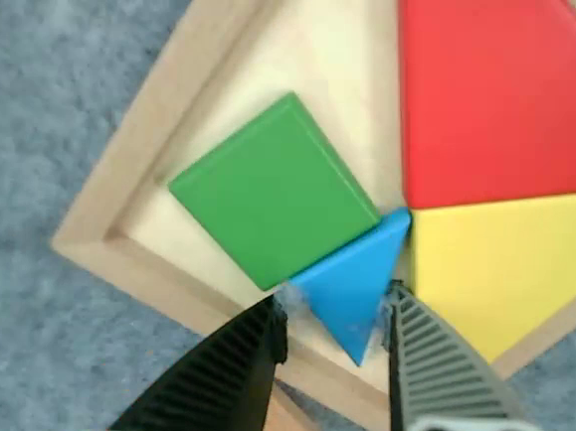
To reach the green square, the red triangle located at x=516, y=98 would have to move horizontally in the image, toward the left.
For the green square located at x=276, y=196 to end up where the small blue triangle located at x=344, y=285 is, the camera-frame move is 1.7 centimetres right, 2.2 centimetres down and 1.1 centimetres forward.
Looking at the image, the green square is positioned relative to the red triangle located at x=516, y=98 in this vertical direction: down.
